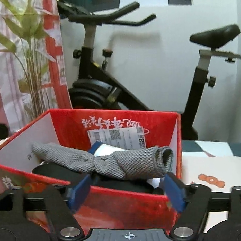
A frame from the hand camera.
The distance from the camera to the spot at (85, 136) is 17.6 inches.
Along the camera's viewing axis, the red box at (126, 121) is 15.9 inches out.
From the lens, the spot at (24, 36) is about 25.1 inches away.
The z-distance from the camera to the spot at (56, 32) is 31.8 inches.
